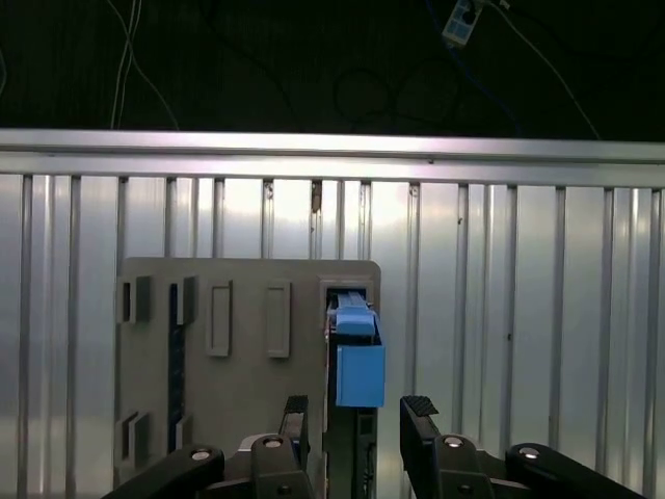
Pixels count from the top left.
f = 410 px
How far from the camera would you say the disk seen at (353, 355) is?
approximately 7.0 inches
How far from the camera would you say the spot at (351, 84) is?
approximately 45.1 inches
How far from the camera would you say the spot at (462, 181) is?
approximately 13.3 inches
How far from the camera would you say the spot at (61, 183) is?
approximately 13.3 inches
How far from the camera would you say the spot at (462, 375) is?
approximately 13.3 inches
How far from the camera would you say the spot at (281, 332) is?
approximately 12.6 inches
